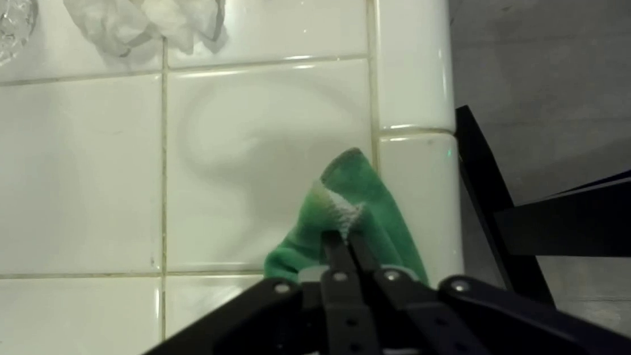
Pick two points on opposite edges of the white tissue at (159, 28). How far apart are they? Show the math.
Real size ≈ 7.6 cm
Endpoints: (79, 28), (215, 28)
Size in pixels = 215 - 79 = 136 px
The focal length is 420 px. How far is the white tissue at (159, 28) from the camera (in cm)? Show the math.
Depth = focal length · real size / size in pixels = 420 · 7.6 / 136 = 23.5 cm
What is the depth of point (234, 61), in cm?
23.2
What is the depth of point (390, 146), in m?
0.215
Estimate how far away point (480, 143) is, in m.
1.020
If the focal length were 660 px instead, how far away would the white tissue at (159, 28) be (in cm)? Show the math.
Depth = focal length · real size / size in pixels = 660 · 7.6 / 136 = 36.9 cm
